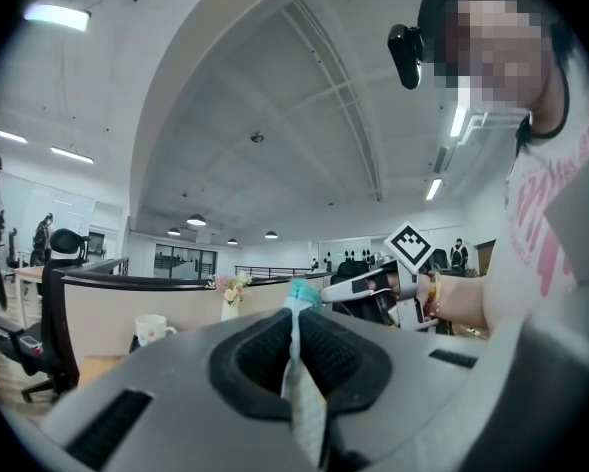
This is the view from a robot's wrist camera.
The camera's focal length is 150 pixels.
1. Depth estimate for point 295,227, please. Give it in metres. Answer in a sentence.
That's 5.70 metres.
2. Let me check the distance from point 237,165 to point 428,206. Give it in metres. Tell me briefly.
~5.79 metres
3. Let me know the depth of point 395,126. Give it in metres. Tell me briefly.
Maybe 2.00 metres.
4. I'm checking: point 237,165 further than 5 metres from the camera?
nope
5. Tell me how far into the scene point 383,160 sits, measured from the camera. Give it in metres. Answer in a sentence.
Its depth is about 2.86 metres.
